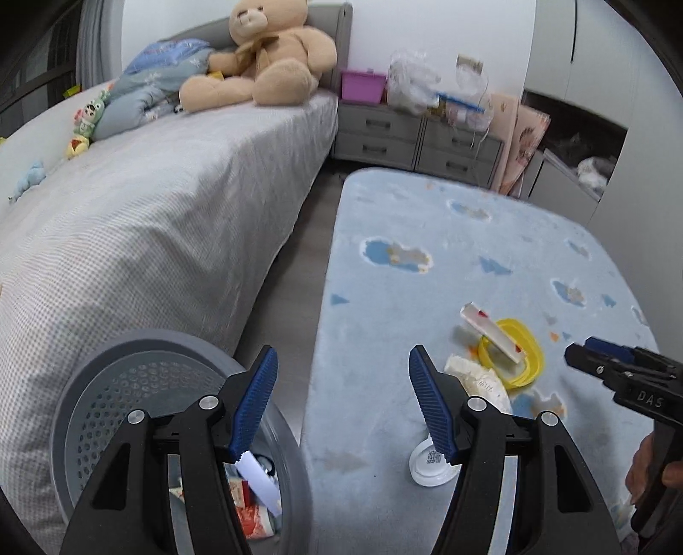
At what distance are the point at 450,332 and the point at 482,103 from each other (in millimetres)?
1428

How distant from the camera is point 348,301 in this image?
0.842 ft

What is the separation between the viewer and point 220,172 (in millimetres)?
386

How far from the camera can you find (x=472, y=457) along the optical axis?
0.172 ft

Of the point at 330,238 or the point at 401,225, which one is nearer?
the point at 401,225

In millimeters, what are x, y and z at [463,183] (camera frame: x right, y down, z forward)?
(707, -630, 1329)

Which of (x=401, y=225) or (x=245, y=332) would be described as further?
(x=245, y=332)

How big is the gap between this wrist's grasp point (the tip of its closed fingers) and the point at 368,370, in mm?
87

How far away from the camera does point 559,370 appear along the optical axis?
0.212 metres

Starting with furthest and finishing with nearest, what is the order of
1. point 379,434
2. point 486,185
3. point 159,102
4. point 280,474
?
point 486,185 → point 159,102 → point 379,434 → point 280,474

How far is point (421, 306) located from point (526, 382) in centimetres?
13.6

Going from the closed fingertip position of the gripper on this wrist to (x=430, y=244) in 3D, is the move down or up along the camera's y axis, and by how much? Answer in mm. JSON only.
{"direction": "up", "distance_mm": 97}

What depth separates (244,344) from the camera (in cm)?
69.0

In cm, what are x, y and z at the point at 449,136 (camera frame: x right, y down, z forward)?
(57.1, -83.0, 114.9)

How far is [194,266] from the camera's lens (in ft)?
1.180

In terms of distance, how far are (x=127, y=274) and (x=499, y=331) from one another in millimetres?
402

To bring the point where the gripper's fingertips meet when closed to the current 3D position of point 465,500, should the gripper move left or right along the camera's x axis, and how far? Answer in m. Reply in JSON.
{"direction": "right", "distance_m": 0.028}

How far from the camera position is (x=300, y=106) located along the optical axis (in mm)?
776

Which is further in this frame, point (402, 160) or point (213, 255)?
point (402, 160)

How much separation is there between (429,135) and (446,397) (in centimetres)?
145.8

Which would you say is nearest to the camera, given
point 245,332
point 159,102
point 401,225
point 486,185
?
point 401,225

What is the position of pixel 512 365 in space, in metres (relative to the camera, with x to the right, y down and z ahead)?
(0.170, 0.074, 0.217)

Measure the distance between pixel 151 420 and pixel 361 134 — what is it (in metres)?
1.474

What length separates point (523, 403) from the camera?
0.622 ft

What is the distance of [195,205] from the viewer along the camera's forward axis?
13.30 inches

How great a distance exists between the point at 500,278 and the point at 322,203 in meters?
1.036

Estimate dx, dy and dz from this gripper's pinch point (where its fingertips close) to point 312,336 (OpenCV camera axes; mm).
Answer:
(-85, 91, 605)
